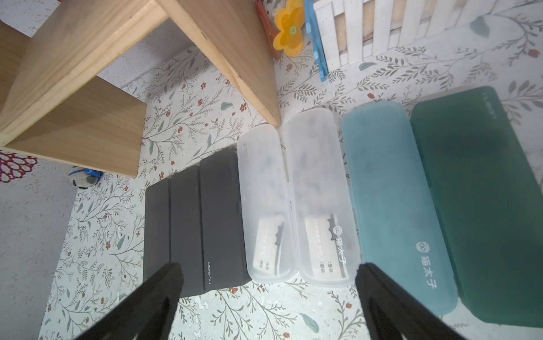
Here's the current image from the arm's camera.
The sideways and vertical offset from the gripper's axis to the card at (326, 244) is 72 millimeters to the right and 104 millimeters down.
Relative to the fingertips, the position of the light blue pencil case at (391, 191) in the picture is higher.
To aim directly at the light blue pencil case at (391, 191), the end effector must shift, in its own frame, down.
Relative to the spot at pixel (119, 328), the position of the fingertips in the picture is higher.
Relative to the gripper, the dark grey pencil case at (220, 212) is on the left.
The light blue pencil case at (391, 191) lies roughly 193 millimeters from the fingertips.
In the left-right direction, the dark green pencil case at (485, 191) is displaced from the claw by 202 millimeters to the right.
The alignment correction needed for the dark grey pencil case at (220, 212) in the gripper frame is 83 millimeters to the left and 114 millimeters down.
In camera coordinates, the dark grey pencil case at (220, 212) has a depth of 313 millimeters.
